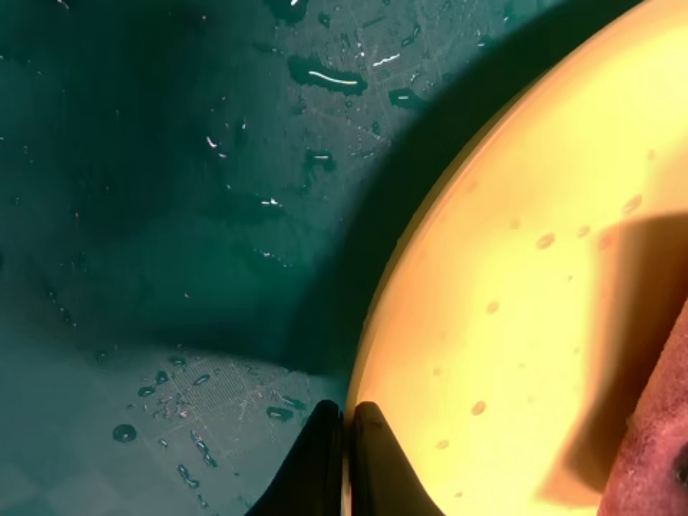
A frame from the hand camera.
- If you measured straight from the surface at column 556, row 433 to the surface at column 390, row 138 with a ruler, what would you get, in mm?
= 93
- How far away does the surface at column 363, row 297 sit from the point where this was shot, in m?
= 0.100
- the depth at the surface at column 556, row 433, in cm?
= 12.5
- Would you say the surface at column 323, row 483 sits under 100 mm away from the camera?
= Yep
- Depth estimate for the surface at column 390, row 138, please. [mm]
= 90
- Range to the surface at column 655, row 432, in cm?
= 11.7
